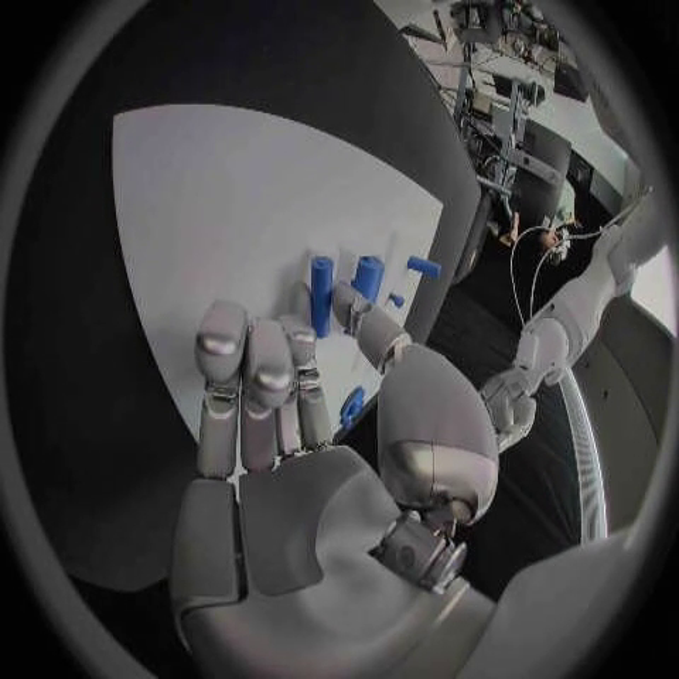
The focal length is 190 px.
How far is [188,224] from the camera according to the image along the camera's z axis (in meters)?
0.067

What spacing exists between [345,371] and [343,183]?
196 millimetres

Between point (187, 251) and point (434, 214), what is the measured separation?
12.39 inches

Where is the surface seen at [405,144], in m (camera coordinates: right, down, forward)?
(0.069, -0.151, 0.140)

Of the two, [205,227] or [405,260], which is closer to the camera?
[205,227]

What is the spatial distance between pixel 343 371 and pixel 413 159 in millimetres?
228

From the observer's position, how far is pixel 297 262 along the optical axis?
12.5 centimetres

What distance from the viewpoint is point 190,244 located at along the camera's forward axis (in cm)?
7.2

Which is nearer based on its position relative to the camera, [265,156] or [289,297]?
[265,156]

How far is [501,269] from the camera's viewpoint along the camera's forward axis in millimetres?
2063

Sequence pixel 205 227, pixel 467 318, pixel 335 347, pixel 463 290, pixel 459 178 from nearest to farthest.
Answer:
pixel 205 227 → pixel 335 347 → pixel 459 178 → pixel 467 318 → pixel 463 290

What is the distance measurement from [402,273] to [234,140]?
0.764 feet

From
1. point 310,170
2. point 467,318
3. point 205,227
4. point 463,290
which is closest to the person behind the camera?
point 205,227

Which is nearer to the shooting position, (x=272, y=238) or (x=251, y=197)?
(x=251, y=197)

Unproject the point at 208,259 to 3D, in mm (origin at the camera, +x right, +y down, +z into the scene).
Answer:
(-65, -33, 82)

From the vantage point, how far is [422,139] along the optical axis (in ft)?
0.495

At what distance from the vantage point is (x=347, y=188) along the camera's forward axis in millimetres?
122

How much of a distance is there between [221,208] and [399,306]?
214 mm

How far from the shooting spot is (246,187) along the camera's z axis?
3.10 inches

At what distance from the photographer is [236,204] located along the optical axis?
8.0cm

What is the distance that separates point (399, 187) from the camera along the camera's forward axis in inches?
6.32

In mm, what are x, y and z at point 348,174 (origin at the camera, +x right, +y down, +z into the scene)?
(10, -94, 117)

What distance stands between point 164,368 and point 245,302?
61mm
